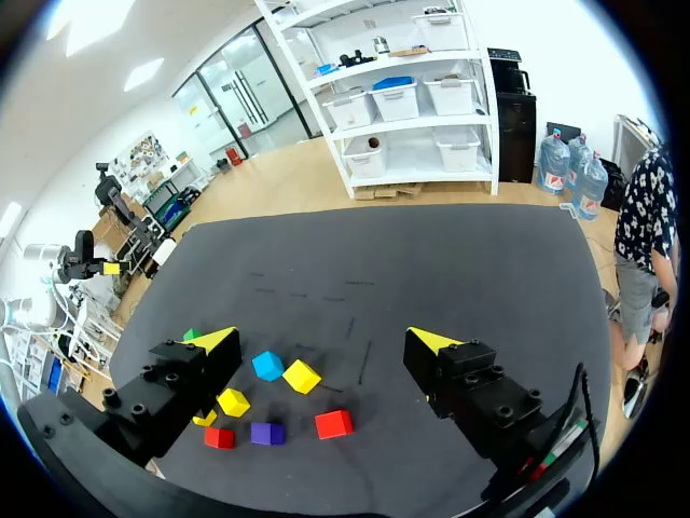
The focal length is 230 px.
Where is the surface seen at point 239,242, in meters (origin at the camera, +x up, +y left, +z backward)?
(0.024, 0.236, -0.563)

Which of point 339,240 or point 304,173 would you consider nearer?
point 339,240

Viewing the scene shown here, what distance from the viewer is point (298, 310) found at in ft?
1.155

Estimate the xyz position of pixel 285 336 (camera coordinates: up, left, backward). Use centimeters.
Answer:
(-12.9, 6.9, -32.7)

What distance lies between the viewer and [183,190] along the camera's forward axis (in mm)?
3327

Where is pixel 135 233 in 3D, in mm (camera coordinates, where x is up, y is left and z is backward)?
(179, 1957, -1662)

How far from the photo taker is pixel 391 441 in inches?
6.96

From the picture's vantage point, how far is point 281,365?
0.941ft

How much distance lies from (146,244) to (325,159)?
2211 mm

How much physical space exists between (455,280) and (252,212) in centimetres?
224.9

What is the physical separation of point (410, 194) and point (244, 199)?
194.2 cm

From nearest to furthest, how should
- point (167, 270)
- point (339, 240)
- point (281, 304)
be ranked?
point (281, 304), point (339, 240), point (167, 270)

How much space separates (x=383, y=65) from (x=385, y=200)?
0.957 m

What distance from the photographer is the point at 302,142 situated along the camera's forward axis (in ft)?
10.622

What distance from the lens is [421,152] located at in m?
1.537

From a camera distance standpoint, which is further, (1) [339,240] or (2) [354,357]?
(1) [339,240]

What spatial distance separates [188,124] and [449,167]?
444.7cm

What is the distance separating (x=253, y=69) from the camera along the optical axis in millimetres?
2448

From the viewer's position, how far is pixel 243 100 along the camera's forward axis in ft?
9.721

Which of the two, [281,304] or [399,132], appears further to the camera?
[399,132]

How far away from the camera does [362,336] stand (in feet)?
0.930

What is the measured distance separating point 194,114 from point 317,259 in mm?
4556

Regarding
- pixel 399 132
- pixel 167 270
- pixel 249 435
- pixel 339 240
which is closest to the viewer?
pixel 249 435
